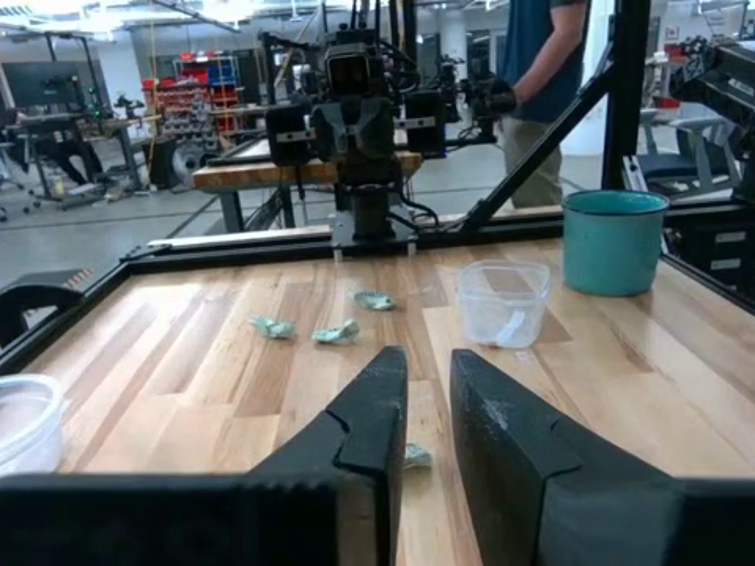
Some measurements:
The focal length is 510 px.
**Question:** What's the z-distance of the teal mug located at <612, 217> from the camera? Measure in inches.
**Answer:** It's about 20.5 in away.

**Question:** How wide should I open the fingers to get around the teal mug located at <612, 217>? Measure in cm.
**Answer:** About 9.6 cm across.

